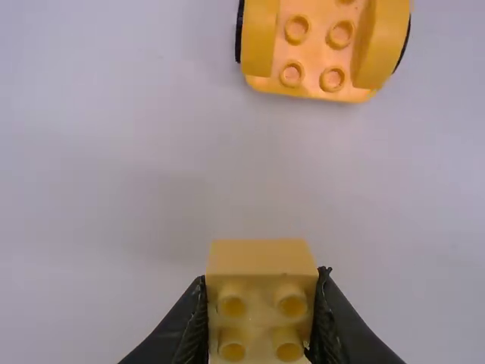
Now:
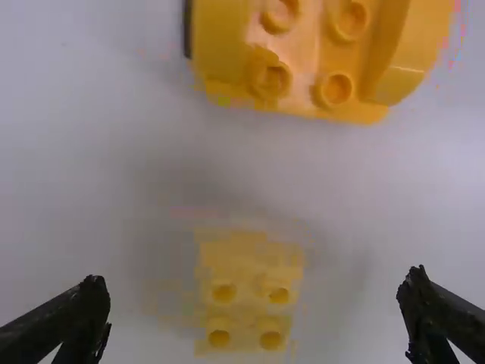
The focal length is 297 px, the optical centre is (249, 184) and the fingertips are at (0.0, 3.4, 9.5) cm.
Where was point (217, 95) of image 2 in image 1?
[256, 85]
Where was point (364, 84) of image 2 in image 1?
[354, 74]
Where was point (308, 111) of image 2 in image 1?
[317, 94]
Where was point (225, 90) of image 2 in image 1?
[262, 81]
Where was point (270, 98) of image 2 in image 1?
[291, 86]
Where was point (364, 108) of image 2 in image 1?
[356, 90]
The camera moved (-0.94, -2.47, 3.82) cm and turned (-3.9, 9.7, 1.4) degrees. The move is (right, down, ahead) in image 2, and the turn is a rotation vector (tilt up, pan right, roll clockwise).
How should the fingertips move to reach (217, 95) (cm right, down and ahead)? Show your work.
Same point in image 1: (256, 85)
Lens distortion: small
With the camera's turn undone = (256, 85) rotated by (3.9, -9.7, -1.4) degrees = (202, 61)
Shift in y = 61 - 95 = -34 px
Pixels from centre = 61 - 184 = -123 px
Depth = (focal length * move down - pixels from centre * move ahead) / shift = (297 * (-2.47) - (-123) * 3.82) / (-34) = (-733.59 - (-469.86)) / (-34) = -263.73 / (-34) = 7.8 cm
Right of the camera = (x - centre x) * depth / focal length = (217 - 249) * 7.8 / 297 = -0.8 cm
Down from the camera = (y - centre y) * depth / focal length = (95 - 184) * 7.8 / 297 = -2.3 cm
From the fingertips = (right, down, depth) - fingertips = (-0.8, -2.3, 7.8) - (0.0, 3.4, 9.5) = (-0.8, -5.7, -1.7) cm
Between the fingers? no
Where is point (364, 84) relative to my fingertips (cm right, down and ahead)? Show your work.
Same point in image 1: (354, 74)
Lens distortion: small
With the camera's turn undone = (354, 74) rotated by (3.9, -9.7, -1.4) degrees = (299, 54)
Shift in x = 299 - 364 = -65 px
Pixels from centre = 299 - 249 = 50 px
Depth = (focal length * move right - pixels from centre * move ahead) / shift = (297 * (-0.94) - 50 * 3.82) / (-65) = (-279.18 - 191) / (-65) = -470.18 / (-65) = 7.2 cm
Right of the camera = (x - centre x) * depth / focal length = (364 - 249) * 7.2 / 297 = 2.8 cm
Down from the camera = (y - centre y) * depth / focal length = (84 - 184) * 7.2 / 297 = -2.4 cm
From the fingertips = (right, down, depth) - fingertips = (2.8, -2.4, 7.2) - (0.0, 3.4, 9.5) = (2.8, -5.8, -2.3) cm
Between the fingers? no
